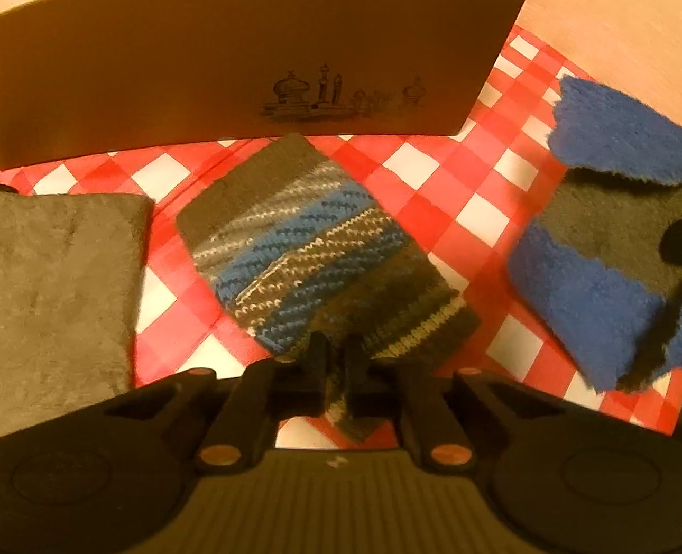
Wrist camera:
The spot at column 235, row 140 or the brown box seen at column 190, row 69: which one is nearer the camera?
I'd say the brown box seen at column 190, row 69.
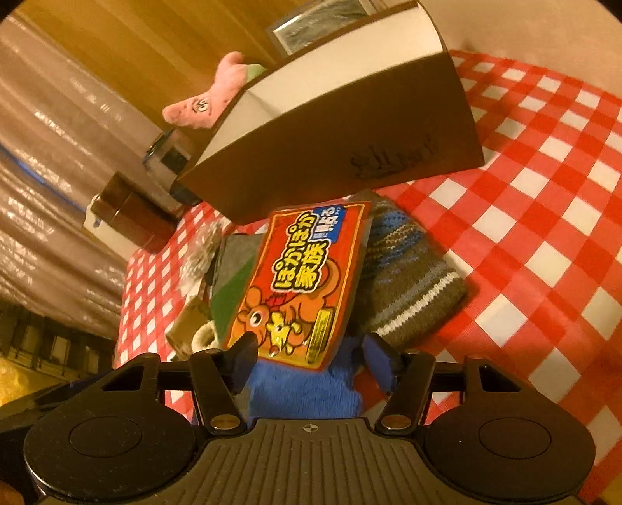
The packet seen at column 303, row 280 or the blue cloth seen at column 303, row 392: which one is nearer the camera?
I'd say the blue cloth.
